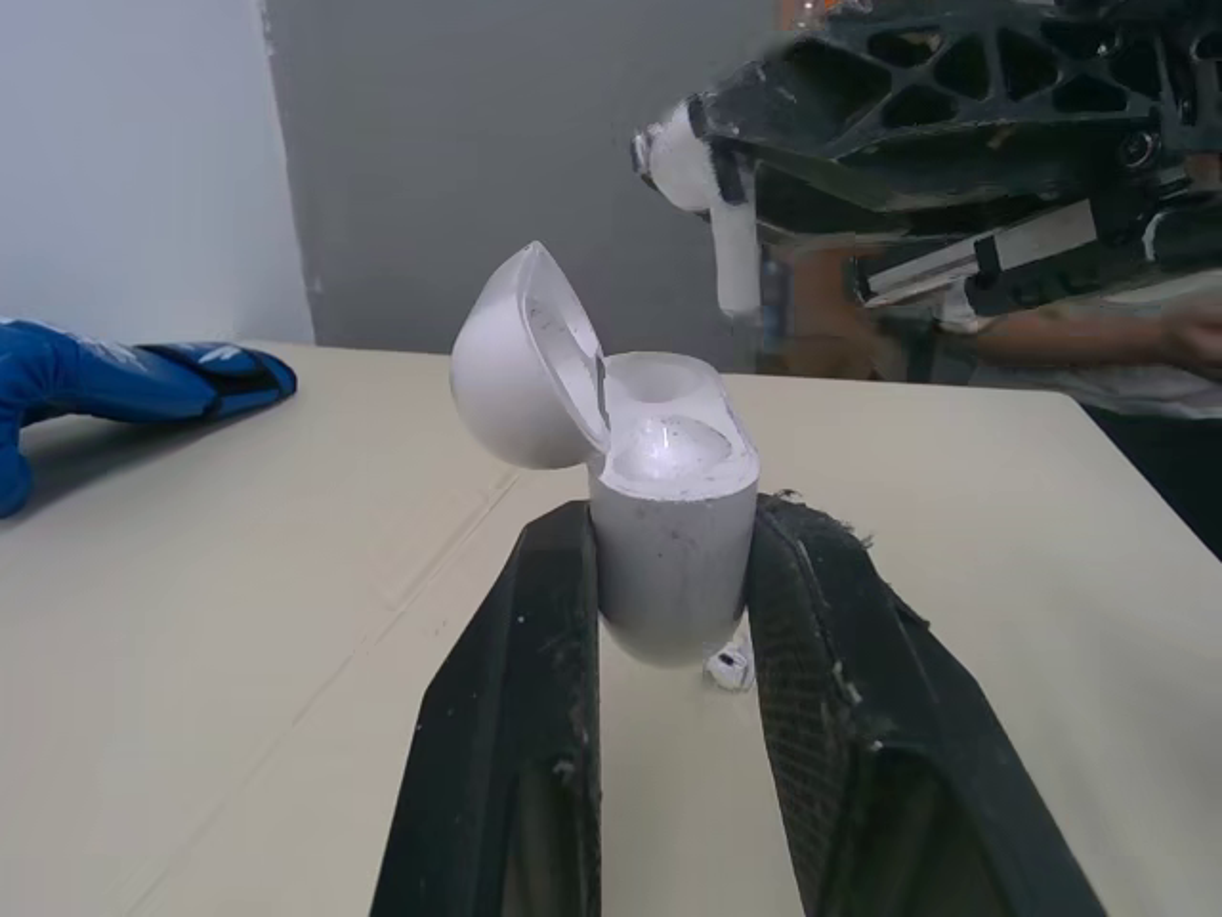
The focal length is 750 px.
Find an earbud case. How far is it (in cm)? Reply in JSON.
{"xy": [663, 495], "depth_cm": 8.1}
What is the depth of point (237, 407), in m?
0.53
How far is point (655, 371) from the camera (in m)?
0.10
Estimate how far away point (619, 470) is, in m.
0.09
